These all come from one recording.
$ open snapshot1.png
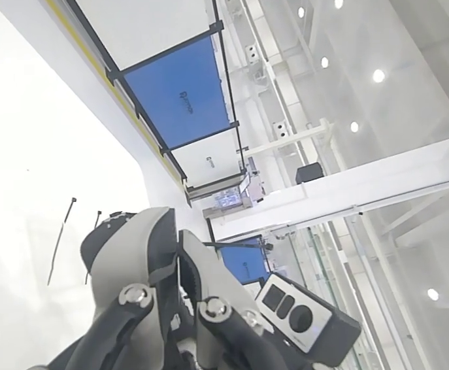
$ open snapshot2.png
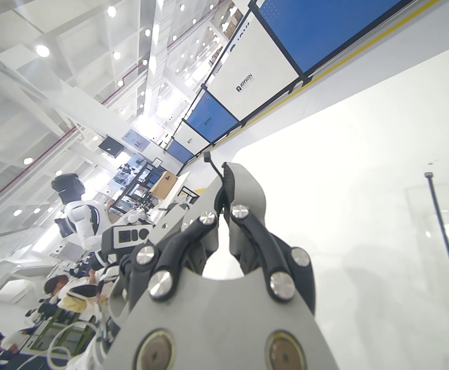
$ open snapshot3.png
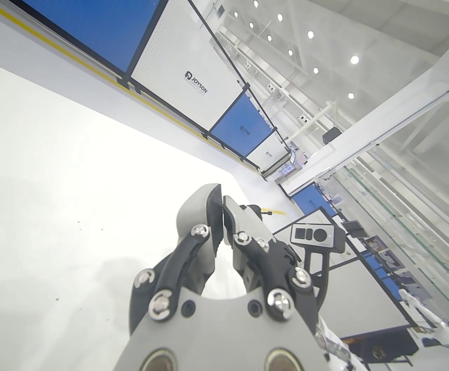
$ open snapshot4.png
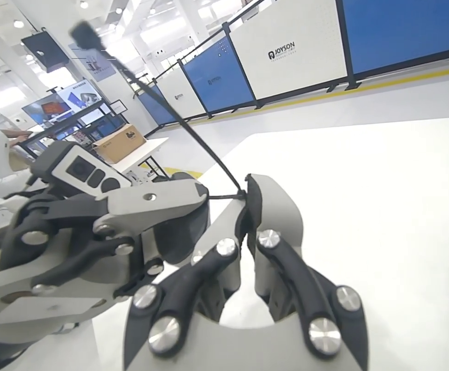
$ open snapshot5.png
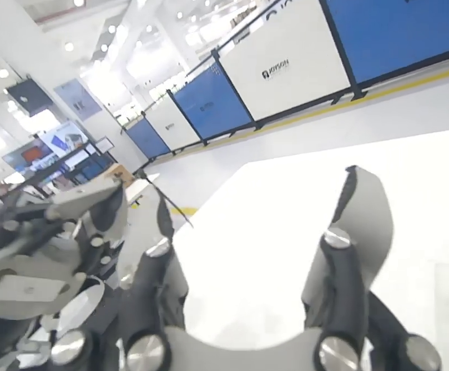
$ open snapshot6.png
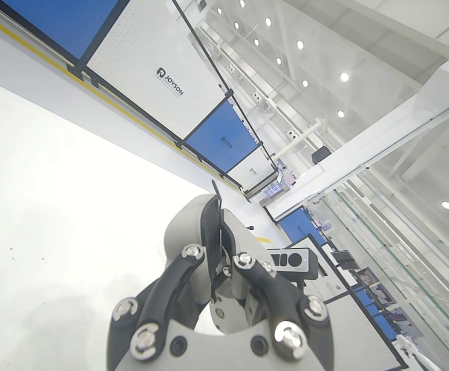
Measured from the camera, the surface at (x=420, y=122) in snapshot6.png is two hundred twenty-four centimetres away.
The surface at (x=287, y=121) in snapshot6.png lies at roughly four hundred ninety-three centimetres from the camera.
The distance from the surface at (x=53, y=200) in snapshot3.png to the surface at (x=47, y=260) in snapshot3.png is eight centimetres.
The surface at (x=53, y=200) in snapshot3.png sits twenty-one centimetres from the camera.
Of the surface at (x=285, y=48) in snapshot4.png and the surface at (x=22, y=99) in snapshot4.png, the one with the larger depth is the surface at (x=22, y=99) in snapshot4.png.
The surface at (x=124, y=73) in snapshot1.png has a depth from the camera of two hundred twenty-nine centimetres.
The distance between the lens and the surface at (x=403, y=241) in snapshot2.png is seventeen centimetres.
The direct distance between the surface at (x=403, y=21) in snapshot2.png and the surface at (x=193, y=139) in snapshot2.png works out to three hundred fifty-five centimetres.
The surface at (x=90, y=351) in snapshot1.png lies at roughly seven centimetres from the camera.
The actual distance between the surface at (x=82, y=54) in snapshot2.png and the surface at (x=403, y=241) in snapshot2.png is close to seven hundred twenty-five centimetres.
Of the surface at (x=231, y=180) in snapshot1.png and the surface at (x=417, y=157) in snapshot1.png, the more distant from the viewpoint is the surface at (x=231, y=180) in snapshot1.png.
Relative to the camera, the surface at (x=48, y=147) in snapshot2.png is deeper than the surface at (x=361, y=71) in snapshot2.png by three hundred seventy-two centimetres.
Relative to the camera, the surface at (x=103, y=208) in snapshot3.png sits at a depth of twenty-five centimetres.
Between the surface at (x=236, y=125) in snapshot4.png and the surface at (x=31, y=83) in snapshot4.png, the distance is four hundred forty-five centimetres.
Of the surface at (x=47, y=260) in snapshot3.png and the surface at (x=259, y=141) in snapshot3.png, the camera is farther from the surface at (x=259, y=141) in snapshot3.png.
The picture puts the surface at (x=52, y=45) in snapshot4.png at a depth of four hundred fifteen centimetres.
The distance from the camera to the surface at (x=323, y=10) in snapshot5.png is one hundred ninety-seven centimetres.
